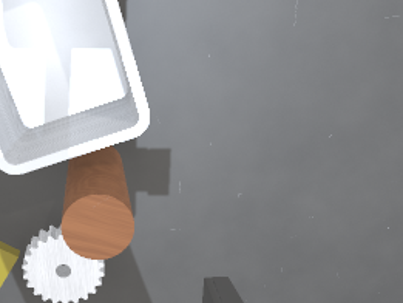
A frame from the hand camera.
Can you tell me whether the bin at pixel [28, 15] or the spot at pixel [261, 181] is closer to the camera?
The bin at pixel [28, 15]

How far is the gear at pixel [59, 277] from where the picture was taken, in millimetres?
Around 301 millimetres

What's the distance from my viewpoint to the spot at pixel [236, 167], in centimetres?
Around 32.2 centimetres

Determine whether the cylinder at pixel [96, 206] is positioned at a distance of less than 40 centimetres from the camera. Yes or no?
Yes

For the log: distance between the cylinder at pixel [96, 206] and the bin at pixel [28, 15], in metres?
Around 0.123 metres

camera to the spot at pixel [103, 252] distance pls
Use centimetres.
Around 22.3 centimetres

